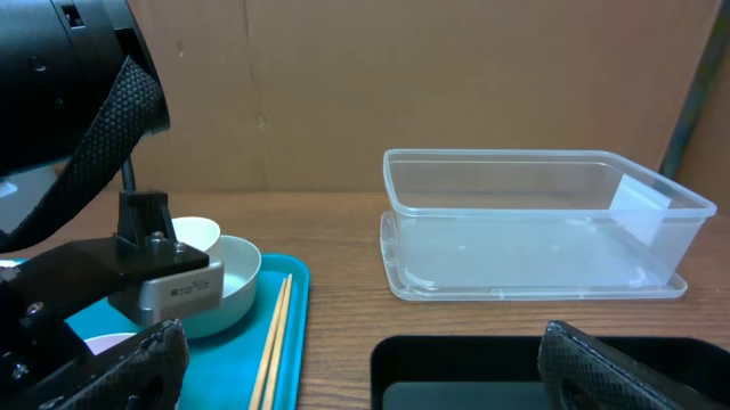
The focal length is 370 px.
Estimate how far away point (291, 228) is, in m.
0.526
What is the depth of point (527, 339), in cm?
27.5
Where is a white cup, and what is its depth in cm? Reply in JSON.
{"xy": [196, 229], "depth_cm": 33.5}
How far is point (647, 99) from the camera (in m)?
0.576
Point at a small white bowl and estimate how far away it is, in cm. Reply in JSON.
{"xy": [209, 322], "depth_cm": 32.3}
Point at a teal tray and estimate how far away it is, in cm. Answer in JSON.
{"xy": [219, 382], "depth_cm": 29.2}
